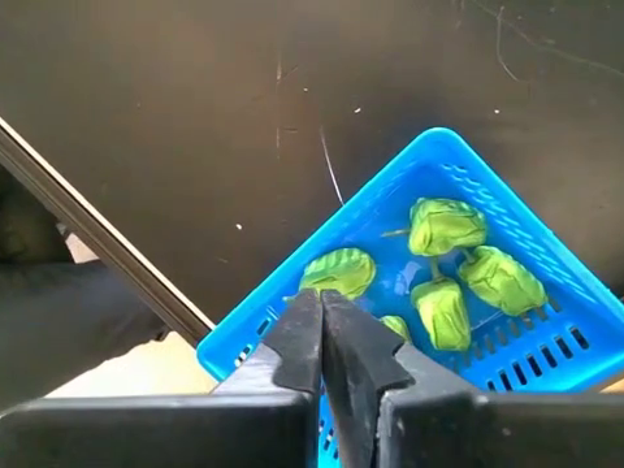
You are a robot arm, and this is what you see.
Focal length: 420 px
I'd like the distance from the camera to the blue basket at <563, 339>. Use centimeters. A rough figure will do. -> 19
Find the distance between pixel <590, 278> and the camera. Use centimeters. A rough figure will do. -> 16
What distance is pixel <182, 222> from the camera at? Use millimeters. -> 250
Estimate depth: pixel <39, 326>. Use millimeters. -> 556
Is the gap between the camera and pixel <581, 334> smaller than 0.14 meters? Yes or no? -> no
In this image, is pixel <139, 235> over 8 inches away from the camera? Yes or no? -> yes
